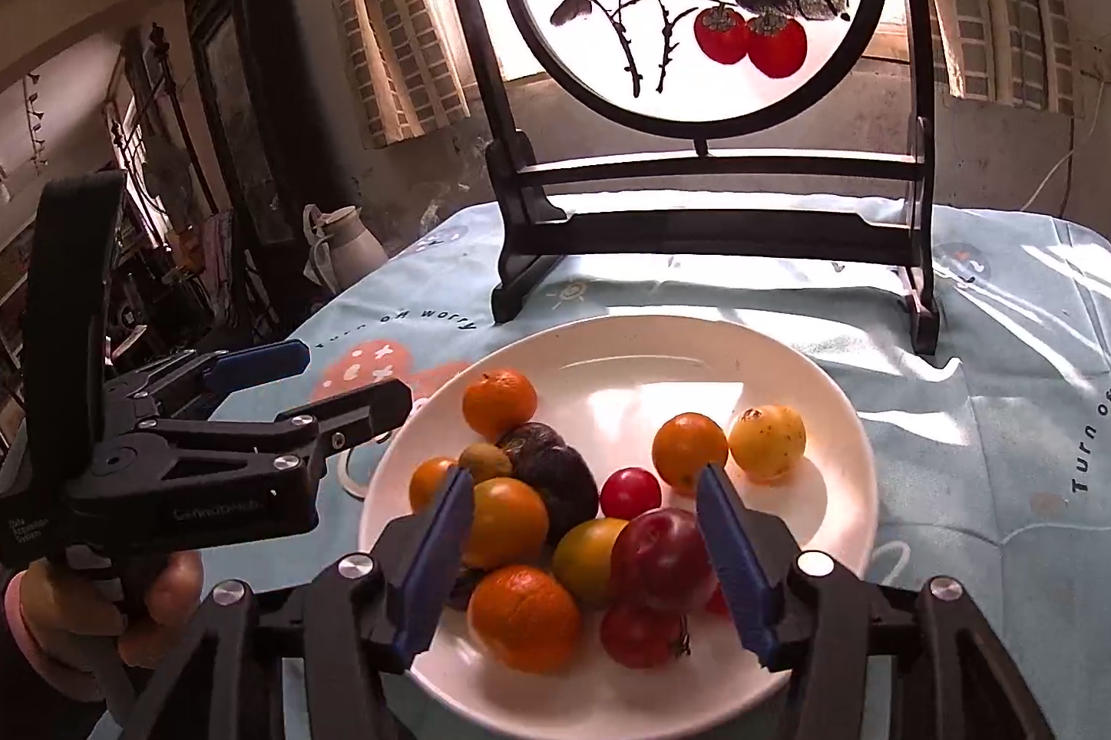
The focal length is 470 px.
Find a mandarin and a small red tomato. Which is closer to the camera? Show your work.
Mandarin: at (499, 402), depth ≈ 26.5 cm
Small red tomato: at (631, 492), depth ≈ 20.8 cm
Compare the depths: 20.8 < 26.5
Closer to the camera: small red tomato
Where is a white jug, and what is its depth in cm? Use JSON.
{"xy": [342, 245], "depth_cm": 90.3}
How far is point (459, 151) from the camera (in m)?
1.146
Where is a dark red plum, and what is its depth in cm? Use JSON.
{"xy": [660, 558], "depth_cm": 14.3}
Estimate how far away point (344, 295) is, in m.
0.511
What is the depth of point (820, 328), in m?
0.300
